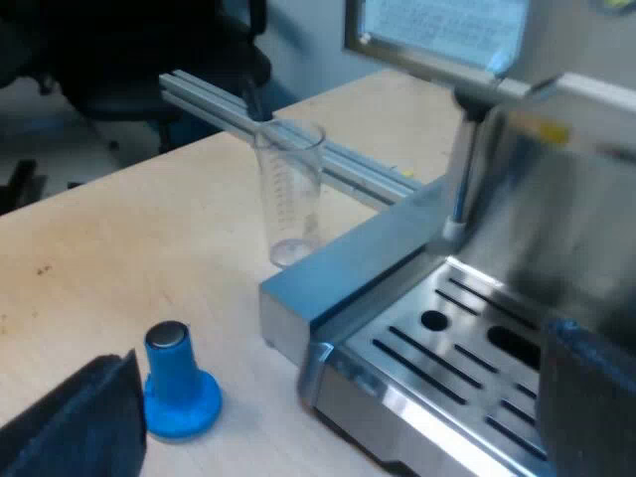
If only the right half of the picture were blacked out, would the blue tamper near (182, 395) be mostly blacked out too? No.
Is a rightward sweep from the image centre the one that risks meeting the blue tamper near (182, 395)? No.
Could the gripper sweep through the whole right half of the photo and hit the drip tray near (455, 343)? Yes.
